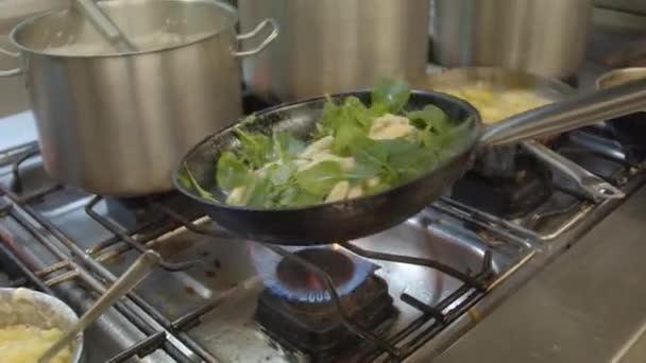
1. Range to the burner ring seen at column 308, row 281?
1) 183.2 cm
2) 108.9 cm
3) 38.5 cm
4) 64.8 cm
2
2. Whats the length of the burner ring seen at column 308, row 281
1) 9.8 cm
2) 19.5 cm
1
